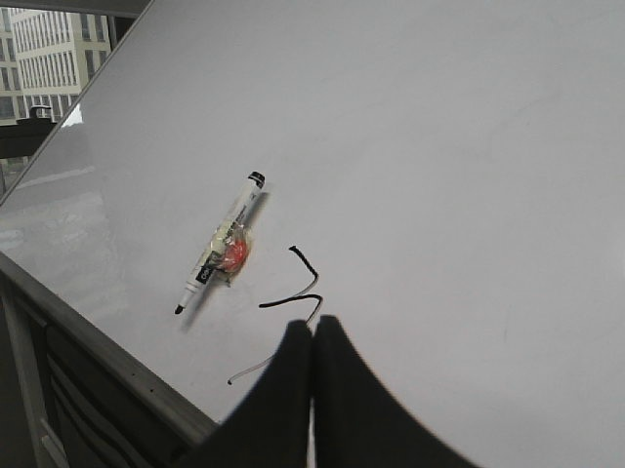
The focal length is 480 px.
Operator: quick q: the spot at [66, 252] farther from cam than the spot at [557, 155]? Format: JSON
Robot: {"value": true}
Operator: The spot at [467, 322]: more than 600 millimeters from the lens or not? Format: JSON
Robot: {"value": false}
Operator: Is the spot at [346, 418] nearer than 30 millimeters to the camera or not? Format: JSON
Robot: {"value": false}
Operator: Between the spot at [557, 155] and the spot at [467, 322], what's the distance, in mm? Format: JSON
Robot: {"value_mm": 121}
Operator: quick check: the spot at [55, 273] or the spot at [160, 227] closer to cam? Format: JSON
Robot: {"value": "spot at [160, 227]"}
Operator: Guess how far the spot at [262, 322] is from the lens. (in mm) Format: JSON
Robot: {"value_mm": 368}
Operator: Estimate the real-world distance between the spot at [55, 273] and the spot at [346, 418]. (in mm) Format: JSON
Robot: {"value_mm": 617}
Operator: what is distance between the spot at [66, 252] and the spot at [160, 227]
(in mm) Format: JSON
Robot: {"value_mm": 177}
